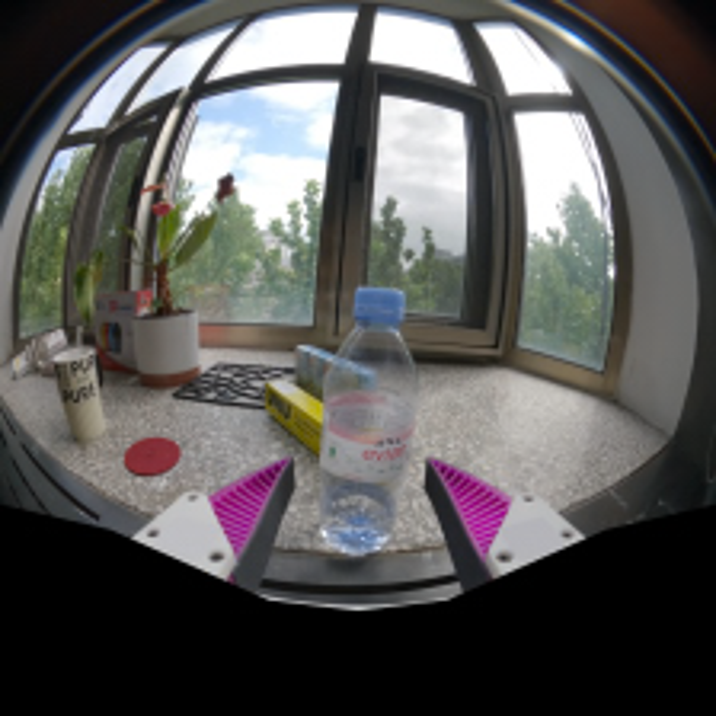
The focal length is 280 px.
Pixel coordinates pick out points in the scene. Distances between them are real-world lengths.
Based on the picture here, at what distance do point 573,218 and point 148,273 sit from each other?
1548mm

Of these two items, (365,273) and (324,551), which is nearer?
(324,551)

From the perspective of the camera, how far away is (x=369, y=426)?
0.545 ft

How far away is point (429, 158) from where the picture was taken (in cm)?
77.3

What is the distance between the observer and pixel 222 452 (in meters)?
0.328

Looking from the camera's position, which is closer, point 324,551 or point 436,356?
point 324,551

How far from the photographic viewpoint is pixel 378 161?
0.763 meters

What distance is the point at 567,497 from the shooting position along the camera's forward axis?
24.8 cm

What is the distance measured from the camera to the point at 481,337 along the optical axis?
2.866 feet

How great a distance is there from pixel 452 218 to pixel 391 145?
0.340 meters

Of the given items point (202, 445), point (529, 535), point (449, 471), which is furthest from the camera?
point (202, 445)

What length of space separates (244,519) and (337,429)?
9.1 cm

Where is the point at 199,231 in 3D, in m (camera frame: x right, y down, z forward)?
(-0.361, -0.285, 0.514)

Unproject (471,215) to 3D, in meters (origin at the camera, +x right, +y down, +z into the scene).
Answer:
(0.401, -0.501, 0.843)

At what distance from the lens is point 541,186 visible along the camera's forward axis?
0.715m

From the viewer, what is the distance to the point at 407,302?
91.4 centimetres

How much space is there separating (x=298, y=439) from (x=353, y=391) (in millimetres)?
255

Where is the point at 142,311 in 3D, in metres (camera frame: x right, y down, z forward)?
(-0.543, -0.114, 0.536)

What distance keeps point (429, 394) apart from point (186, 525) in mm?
580

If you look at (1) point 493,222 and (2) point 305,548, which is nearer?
(2) point 305,548

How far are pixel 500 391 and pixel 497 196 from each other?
2.134 ft

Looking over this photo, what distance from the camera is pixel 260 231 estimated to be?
2.703 feet

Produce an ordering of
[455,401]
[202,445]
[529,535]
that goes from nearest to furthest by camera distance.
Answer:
1. [529,535]
2. [202,445]
3. [455,401]
